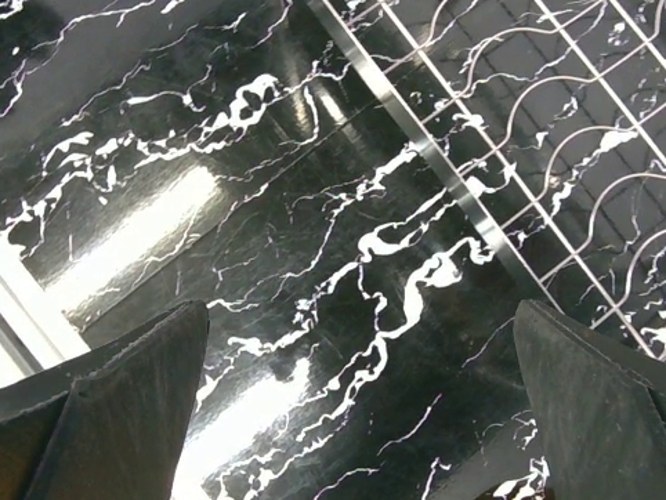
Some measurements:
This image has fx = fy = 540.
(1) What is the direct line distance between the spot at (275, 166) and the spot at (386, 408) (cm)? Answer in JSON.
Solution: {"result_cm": 17.2}
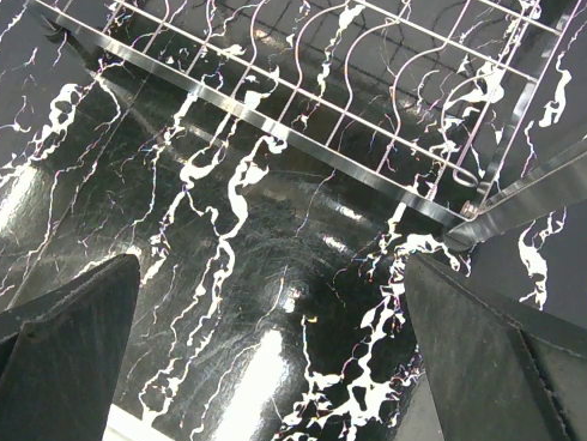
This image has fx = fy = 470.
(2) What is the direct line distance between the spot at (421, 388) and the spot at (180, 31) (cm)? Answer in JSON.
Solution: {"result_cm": 34.0}
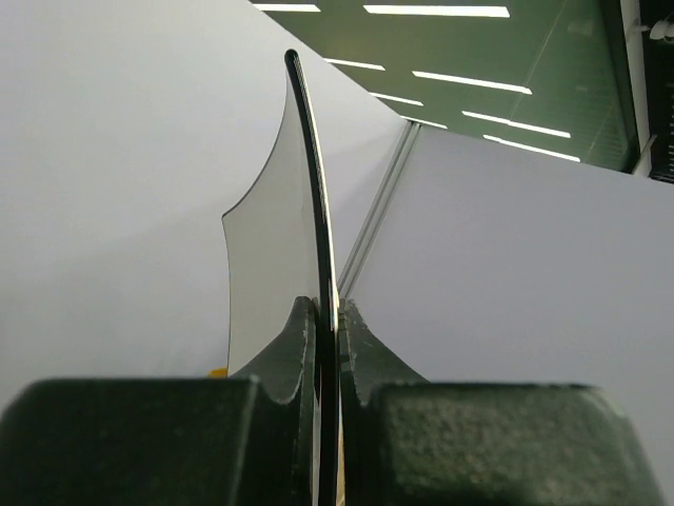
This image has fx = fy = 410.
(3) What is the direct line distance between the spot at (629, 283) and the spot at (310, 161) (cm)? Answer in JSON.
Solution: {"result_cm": 79.0}
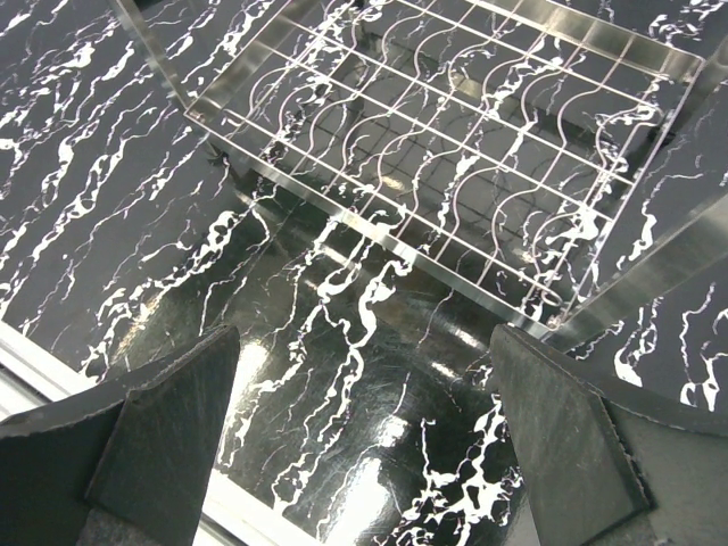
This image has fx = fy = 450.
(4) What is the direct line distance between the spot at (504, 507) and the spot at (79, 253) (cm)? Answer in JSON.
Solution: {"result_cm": 45.9}
